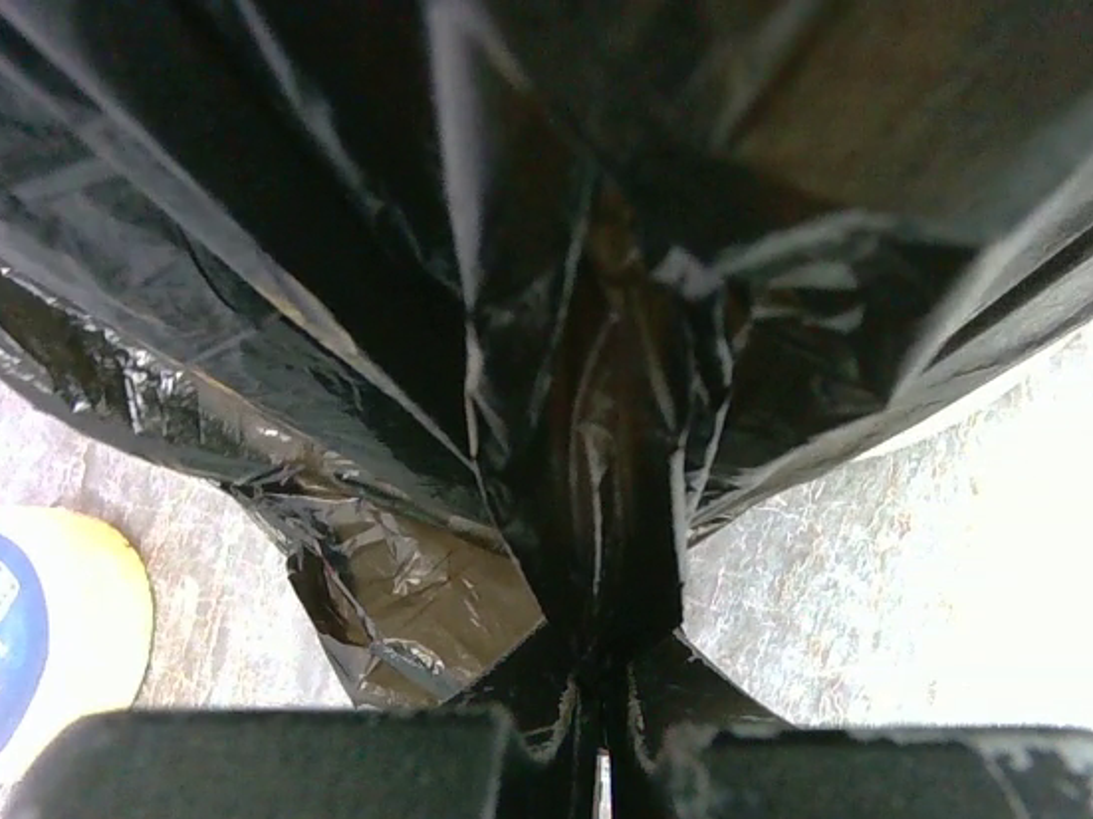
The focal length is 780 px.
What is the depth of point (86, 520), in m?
0.32
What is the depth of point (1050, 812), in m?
0.03
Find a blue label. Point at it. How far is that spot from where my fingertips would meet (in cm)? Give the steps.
Where the fingertips would meet: pixel (606, 581), depth ≈ 14.9 cm
Blue label: pixel (6, 599), depth ≈ 29.1 cm
Ahead = object depth − fingertip depth = 29.1 − 14.9 = 14.2 cm
Right of the fingertips ≈ -22.9 cm
Down from the fingertips ≈ 2.6 cm
Distance = √(ahead² + right² + down²) = √(14.2² + (-22.9)² + 2.6²) = 27.1 cm
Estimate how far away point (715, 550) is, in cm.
25.2
